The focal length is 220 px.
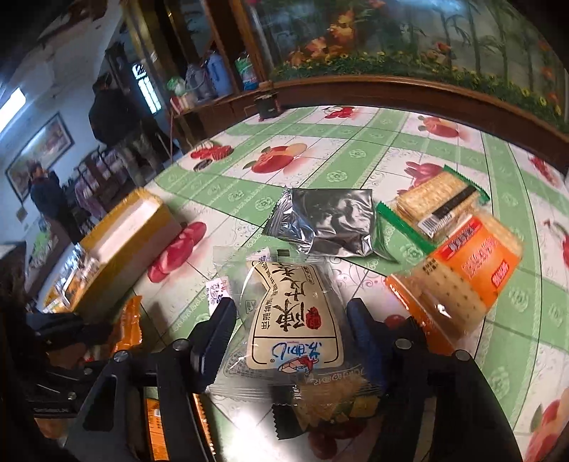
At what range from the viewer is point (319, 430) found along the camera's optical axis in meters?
0.079

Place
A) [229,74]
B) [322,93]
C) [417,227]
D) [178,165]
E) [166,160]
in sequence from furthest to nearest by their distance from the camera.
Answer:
[166,160]
[229,74]
[322,93]
[178,165]
[417,227]

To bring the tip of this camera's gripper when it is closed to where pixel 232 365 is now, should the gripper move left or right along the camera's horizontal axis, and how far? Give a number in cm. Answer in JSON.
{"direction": "left", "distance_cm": 3.8}

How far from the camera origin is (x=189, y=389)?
0.055m

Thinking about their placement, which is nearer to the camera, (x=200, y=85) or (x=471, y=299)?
(x=471, y=299)

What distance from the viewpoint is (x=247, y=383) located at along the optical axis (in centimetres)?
11.2

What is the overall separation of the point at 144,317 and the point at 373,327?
0.195 meters

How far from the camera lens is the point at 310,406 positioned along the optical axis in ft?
0.291

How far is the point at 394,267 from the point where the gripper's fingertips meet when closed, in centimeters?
7.6

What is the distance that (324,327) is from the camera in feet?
0.310

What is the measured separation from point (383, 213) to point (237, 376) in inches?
6.35

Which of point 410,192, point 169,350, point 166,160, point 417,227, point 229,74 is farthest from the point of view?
point 166,160

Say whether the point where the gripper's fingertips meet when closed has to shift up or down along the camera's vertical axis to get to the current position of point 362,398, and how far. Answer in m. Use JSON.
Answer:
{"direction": "down", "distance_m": 0.039}

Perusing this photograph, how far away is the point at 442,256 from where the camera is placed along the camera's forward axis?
0.114 m

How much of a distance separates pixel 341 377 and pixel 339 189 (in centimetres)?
13.6

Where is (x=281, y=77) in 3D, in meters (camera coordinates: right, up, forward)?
(-0.051, 1.001, 1.032)

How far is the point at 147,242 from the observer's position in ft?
0.649

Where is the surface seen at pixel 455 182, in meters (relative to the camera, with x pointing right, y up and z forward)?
(0.152, 0.058, 0.154)

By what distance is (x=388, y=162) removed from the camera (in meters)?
0.225

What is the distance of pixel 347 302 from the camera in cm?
13.4

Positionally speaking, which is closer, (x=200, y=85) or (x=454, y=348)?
(x=454, y=348)

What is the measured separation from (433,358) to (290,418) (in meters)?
0.079

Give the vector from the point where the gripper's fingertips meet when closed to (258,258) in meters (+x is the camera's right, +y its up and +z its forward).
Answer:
(-0.024, 0.027, 0.028)

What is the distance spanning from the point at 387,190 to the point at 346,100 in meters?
1.007

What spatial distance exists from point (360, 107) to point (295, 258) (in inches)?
14.78

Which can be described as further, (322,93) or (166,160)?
(166,160)

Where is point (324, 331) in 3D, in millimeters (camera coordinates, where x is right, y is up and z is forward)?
(15, -39, 92)
